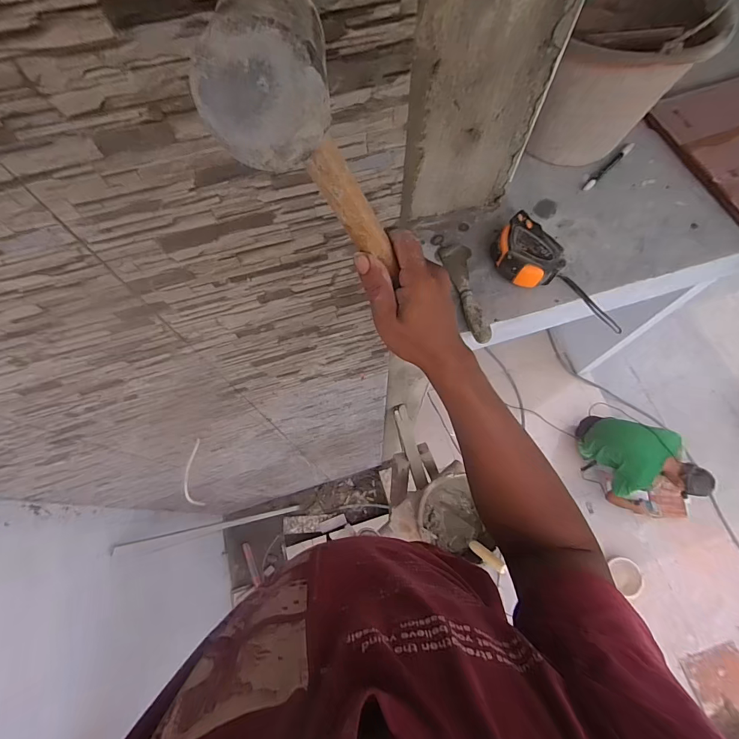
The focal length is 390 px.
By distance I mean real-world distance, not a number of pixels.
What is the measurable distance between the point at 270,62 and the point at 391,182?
0.349 metres

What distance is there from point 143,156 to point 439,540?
1.194 metres

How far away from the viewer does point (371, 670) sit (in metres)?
0.221

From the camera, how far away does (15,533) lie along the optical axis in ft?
3.725

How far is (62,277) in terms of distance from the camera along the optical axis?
19.48 inches

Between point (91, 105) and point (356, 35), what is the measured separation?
0.240 meters

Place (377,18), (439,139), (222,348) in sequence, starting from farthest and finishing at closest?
1. (222,348)
2. (439,139)
3. (377,18)

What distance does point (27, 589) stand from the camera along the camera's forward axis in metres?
1.136

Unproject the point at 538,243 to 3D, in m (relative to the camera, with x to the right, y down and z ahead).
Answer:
(0.241, -0.180, 0.551)

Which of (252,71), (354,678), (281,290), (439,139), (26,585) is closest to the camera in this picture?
(252,71)

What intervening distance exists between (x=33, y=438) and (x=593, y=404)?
2.748 metres

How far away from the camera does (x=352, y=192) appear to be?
0.277 metres

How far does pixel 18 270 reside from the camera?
465 mm

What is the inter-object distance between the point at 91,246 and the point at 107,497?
4.118 feet

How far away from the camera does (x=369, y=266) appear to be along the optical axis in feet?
1.042

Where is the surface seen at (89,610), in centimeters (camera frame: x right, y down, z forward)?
(-98.5, 84.8, 135.9)

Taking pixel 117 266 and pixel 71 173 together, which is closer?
pixel 71 173

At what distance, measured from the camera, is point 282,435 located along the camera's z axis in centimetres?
142.6

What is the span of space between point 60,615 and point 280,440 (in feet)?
2.830

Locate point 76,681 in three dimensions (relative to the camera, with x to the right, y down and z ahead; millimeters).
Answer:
(-953, 1015, 1257)

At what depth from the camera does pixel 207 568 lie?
7.663 ft

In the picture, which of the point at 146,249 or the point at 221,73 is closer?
the point at 221,73

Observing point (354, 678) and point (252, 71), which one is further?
point (354, 678)
